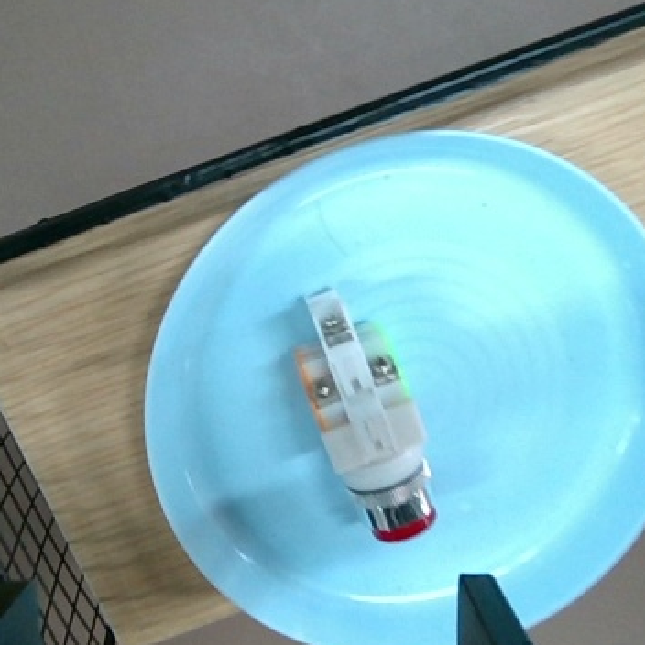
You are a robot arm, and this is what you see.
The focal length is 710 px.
* **alignment offset from the gripper axis to the round light-blue plate at x=567, y=336:** Right by 10.7 cm, then up by 5.0 cm.
* **the small white red-capped button at x=361, y=420 along-axis distance ahead of gripper:** 5.3 cm.
* **Wrist image vertical direction from the gripper axis for the small white red-capped button at x=361, y=420:** Up.
* **the small white red-capped button at x=361, y=420 horizontal side vs hand:** Right.
